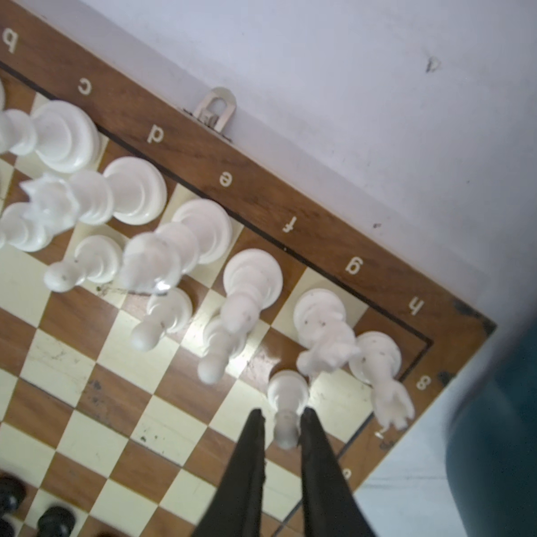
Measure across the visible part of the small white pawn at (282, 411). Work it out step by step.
Real size ≈ 2.4 cm
Opposite edges: (275, 442), (293, 371)
Size in pixels = √((293 − 275)² + (442 − 371)²) = 73 px
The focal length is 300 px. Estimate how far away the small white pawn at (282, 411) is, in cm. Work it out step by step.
Depth = focal length × real size / size in pixels = 300 × 2.4 / 73 = 9.9 cm
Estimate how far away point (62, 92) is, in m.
0.09
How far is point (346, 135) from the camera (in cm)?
10.7
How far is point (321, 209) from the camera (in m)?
0.10
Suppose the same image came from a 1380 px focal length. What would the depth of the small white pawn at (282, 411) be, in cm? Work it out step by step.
Depth = focal length × real size / size in pixels = 1380 × 2.4 / 73 = 45.4 cm
